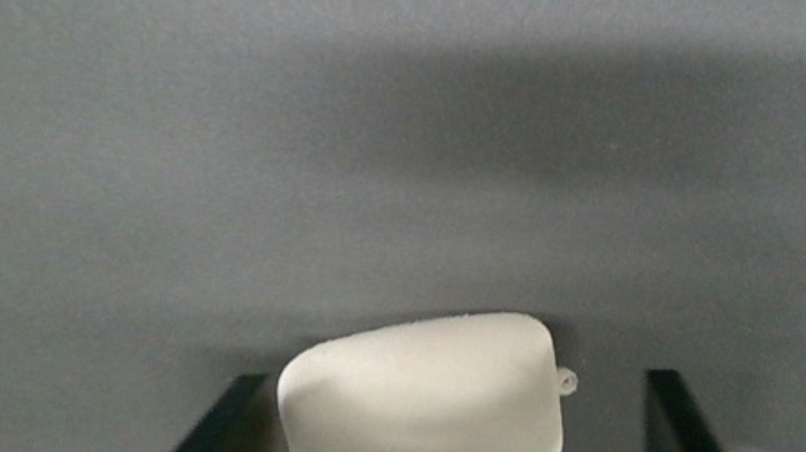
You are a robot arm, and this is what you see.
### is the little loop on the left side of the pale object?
No, it's on the right side

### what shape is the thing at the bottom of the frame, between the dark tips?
Roughly a rounded rectangle, cut off by the frame

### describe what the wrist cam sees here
A pale off-white object with rounded corners sits at the bottom of the view, partly cut off, with a tiny loop or ring on its right side. Dark, blurry gripper tips show on either side of it. The rest is a plain grey surface with a soft shadow toward the top right.

